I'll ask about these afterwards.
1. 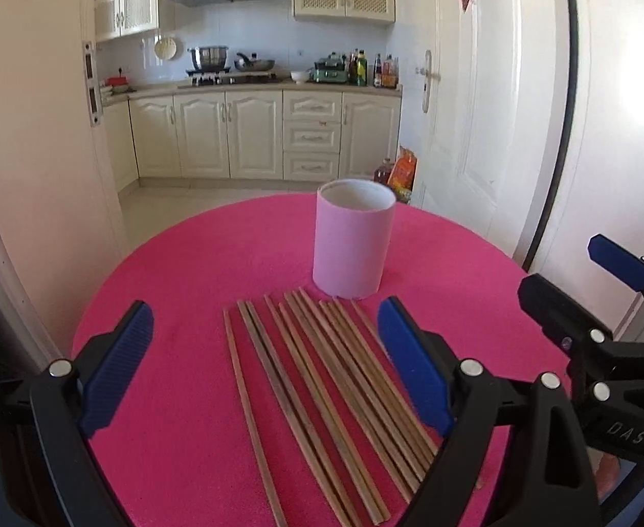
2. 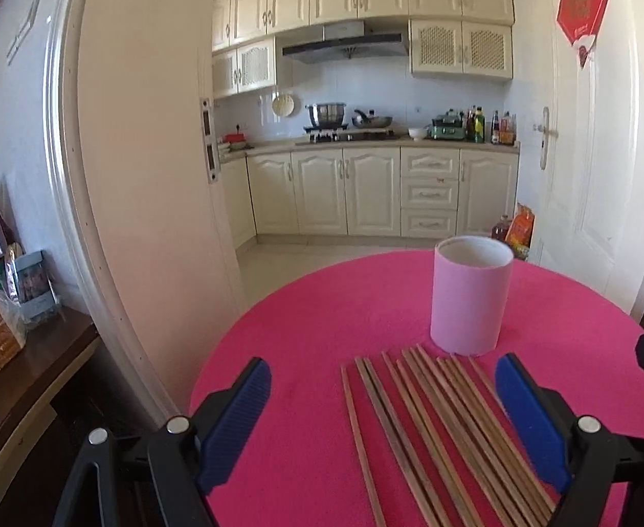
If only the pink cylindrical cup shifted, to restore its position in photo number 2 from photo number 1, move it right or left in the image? Right.
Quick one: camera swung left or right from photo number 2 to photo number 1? Right.
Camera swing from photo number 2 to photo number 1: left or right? Right.
